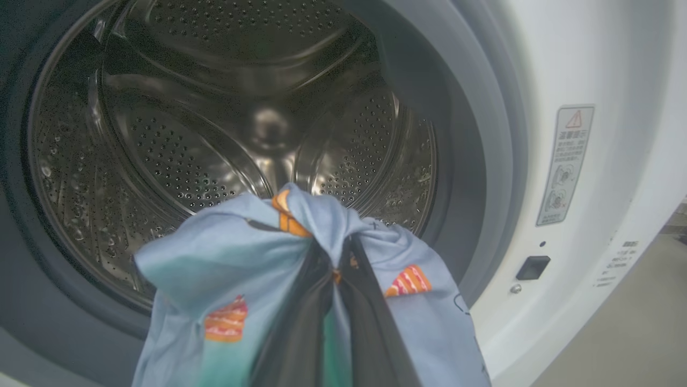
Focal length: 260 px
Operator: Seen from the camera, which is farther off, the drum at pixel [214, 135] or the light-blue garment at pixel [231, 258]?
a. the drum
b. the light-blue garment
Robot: a
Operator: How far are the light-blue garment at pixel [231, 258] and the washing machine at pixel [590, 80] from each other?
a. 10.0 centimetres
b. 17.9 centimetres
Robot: b
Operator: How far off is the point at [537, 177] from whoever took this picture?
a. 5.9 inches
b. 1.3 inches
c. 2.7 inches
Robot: a
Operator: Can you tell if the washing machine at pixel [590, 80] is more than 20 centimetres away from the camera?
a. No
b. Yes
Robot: a
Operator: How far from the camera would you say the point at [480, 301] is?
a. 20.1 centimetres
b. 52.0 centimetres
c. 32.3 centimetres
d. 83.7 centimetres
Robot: a
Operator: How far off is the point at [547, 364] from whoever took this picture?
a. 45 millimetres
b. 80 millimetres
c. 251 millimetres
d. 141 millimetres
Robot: c
